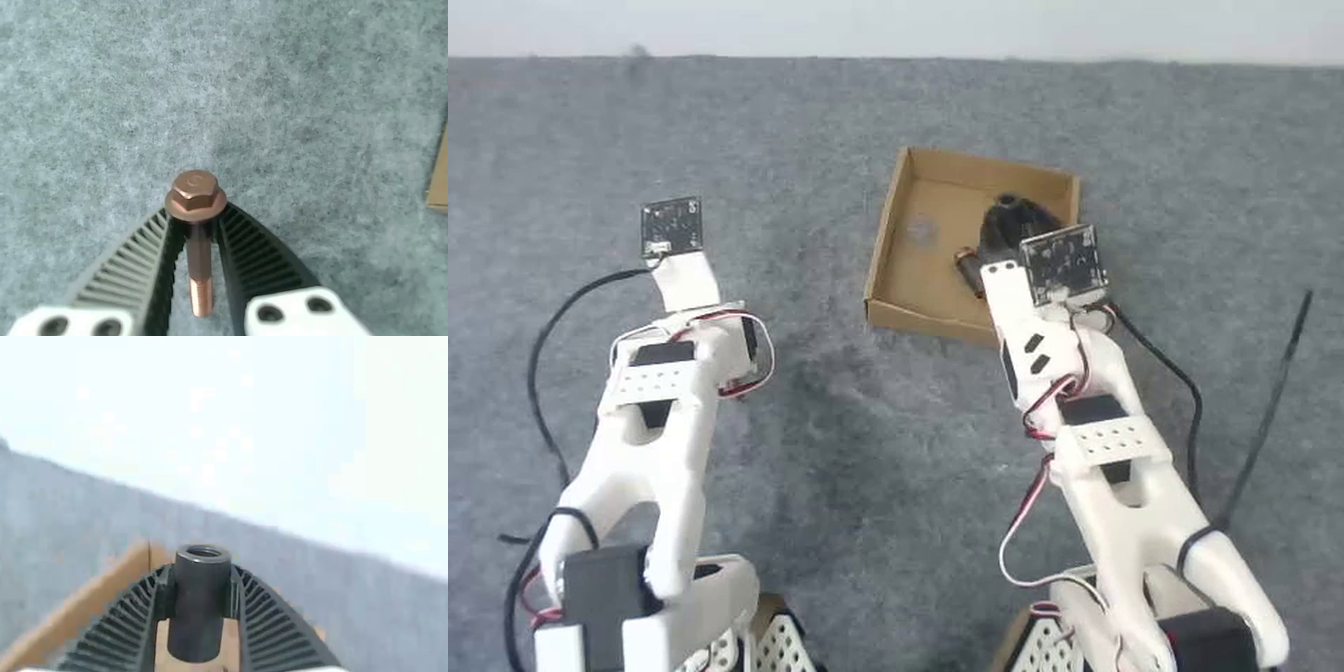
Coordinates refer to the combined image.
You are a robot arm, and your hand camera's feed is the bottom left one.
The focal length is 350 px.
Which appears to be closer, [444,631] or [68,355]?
[444,631]

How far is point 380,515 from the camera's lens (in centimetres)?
37.6

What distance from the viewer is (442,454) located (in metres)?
0.334

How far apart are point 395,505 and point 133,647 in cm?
34.7

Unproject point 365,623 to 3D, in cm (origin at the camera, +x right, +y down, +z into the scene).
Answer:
(12.1, 10.3, 30.7)

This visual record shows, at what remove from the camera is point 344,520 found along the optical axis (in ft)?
1.267

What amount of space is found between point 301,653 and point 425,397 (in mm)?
309

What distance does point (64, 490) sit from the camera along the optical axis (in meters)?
0.379

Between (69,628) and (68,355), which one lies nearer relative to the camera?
(69,628)

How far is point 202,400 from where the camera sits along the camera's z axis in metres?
0.360

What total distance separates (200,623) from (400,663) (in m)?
0.237

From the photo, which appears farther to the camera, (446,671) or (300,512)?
(300,512)

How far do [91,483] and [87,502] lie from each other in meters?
0.039

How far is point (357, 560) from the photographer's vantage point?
1.246 feet

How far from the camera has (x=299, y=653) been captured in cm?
8.2

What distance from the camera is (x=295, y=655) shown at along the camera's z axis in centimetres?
8.2

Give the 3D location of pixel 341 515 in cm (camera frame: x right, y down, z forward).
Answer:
(12.7, 1.2, 38.4)
